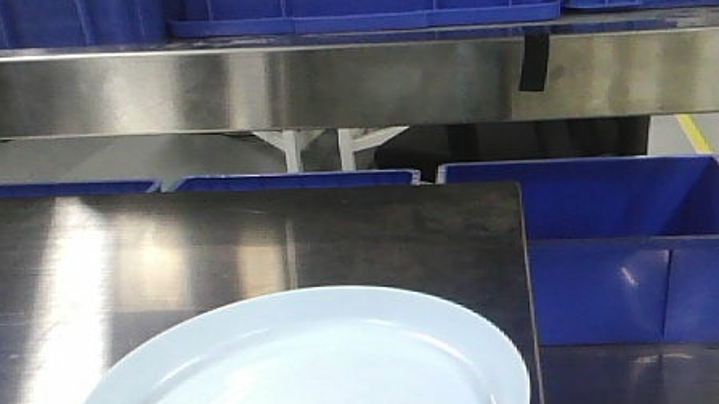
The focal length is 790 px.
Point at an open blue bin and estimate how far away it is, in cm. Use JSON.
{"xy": [644, 252], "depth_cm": 104.9}
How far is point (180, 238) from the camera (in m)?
0.538
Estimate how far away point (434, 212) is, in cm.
56.0
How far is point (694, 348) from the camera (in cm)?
109.2
